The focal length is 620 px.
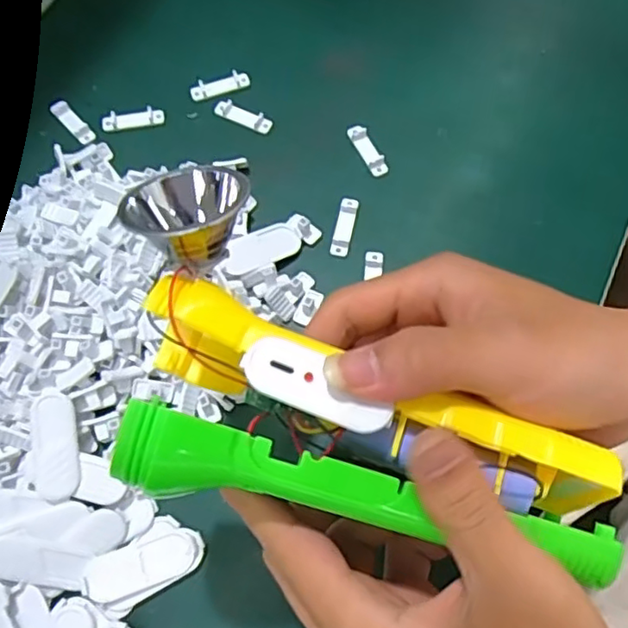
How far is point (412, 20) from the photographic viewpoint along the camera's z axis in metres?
0.423

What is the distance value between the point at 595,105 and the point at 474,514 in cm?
31.2

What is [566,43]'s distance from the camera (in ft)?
1.342

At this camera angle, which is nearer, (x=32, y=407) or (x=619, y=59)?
(x=32, y=407)

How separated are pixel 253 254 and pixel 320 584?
0.617 ft

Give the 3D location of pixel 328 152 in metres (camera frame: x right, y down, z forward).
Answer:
(0.009, -0.097, 0.375)

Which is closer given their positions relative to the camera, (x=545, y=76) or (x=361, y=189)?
(x=361, y=189)

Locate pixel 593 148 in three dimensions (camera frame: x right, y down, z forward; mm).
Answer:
(168, -99, 374)

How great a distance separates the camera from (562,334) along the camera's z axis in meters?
0.200

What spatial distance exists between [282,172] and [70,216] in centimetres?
12.1

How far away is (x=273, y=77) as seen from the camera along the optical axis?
397 millimetres

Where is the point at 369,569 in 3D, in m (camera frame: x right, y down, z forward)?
(0.020, 0.094, 0.228)

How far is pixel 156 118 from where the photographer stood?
0.380 meters

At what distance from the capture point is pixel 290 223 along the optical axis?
34.8 cm

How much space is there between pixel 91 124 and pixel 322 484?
11.43 inches

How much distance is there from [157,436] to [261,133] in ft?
0.804

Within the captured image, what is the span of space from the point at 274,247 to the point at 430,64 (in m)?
0.171

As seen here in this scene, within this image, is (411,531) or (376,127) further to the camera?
(376,127)

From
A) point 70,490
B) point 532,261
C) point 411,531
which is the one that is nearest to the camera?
point 411,531

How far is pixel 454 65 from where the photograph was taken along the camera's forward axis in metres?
0.402

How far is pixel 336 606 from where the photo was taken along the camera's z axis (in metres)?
0.186

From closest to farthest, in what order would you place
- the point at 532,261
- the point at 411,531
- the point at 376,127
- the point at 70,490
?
the point at 411,531 → the point at 70,490 → the point at 532,261 → the point at 376,127

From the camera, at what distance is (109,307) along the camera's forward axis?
31.5 cm
